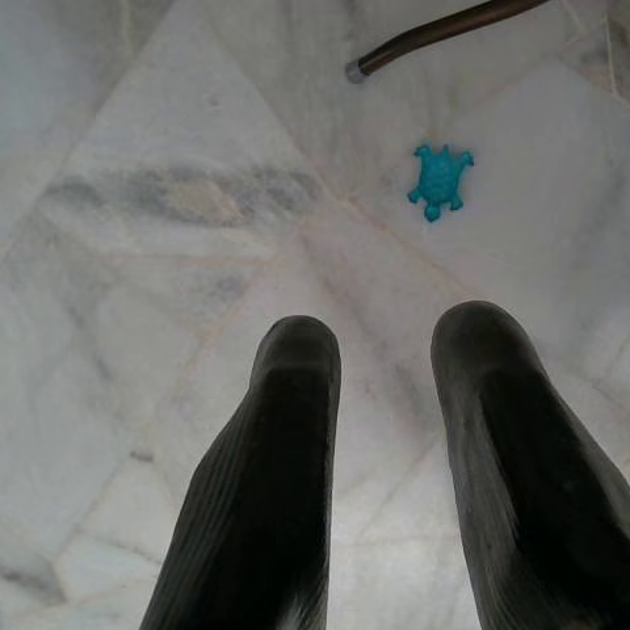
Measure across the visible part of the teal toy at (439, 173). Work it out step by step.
True span ≈ 9.3 cm
Endpoints: (427, 219), (447, 146)
Span in pixels = √((447 - 427)² + (219 - 146)²) = 76 px
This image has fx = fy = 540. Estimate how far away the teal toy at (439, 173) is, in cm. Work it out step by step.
Distance from the camera = focal length · true span / span in pixels = 540 · 9.3 / 76 = 66.1 cm
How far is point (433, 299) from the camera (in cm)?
66.6
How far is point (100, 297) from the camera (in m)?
0.736
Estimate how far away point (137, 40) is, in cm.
74.0
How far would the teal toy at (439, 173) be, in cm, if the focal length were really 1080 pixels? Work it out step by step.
Distance from the camera = focal length · true span / span in pixels = 1080 · 9.3 / 76 = 132.2 cm
